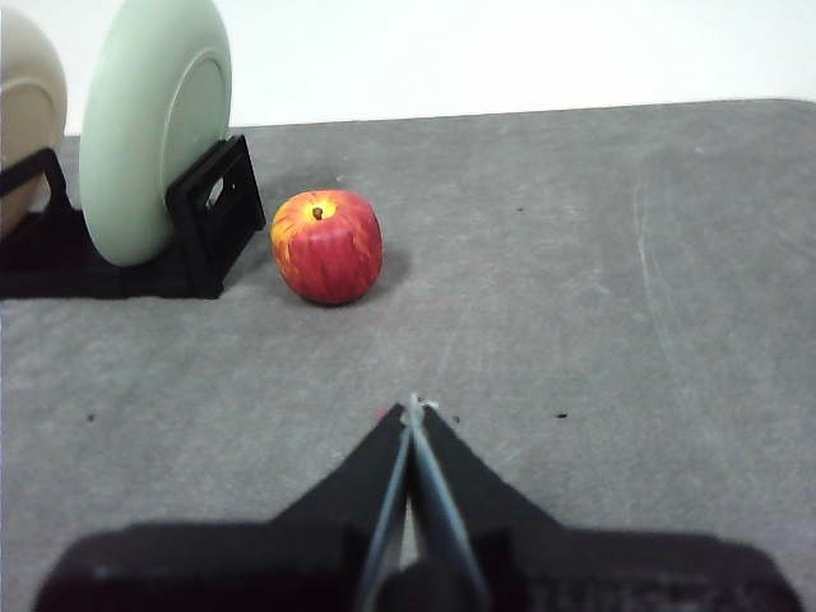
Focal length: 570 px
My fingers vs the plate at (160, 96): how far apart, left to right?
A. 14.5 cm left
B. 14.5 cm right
A.

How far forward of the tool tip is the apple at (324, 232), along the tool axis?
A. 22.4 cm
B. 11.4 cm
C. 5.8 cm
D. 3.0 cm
A.

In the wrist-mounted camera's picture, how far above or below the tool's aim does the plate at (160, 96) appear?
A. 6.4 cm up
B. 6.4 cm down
A.

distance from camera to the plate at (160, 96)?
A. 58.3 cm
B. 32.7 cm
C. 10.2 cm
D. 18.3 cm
B.

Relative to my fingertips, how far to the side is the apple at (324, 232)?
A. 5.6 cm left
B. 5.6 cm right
A.

